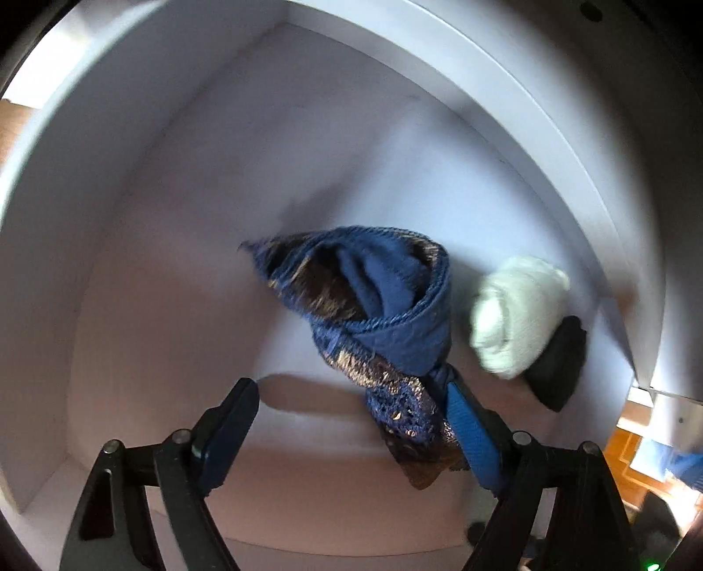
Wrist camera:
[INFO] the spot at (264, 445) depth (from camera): 5 inches.
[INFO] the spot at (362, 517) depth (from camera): 6 inches.
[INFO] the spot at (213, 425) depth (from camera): 3 inches.
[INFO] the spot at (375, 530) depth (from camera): 6 inches.
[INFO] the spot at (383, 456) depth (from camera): 6 inches.
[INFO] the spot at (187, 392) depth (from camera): 4 inches.
